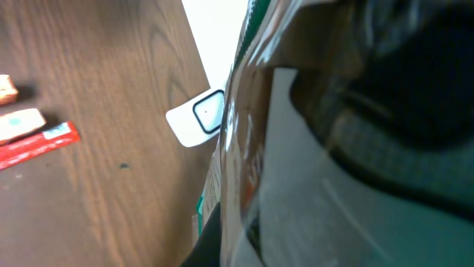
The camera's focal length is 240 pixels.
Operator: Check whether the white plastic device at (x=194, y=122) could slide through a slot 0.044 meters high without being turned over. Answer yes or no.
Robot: no
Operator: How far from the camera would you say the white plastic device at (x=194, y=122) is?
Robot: 0.485 meters
